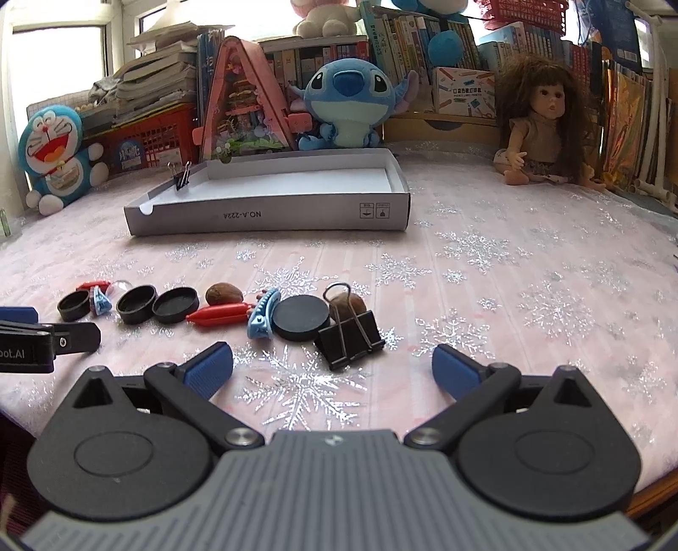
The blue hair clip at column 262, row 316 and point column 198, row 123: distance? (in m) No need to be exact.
Best guess: 0.58 m.
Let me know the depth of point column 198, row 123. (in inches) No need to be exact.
About 23 in.
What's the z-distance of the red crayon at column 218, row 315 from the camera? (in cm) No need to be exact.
I'd say 18 cm.
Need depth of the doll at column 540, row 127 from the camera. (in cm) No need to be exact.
The camera is 41 cm from the doll at column 540, row 127.
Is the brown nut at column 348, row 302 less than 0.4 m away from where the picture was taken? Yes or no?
Yes.
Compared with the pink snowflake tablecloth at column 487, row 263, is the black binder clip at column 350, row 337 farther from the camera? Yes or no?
No.
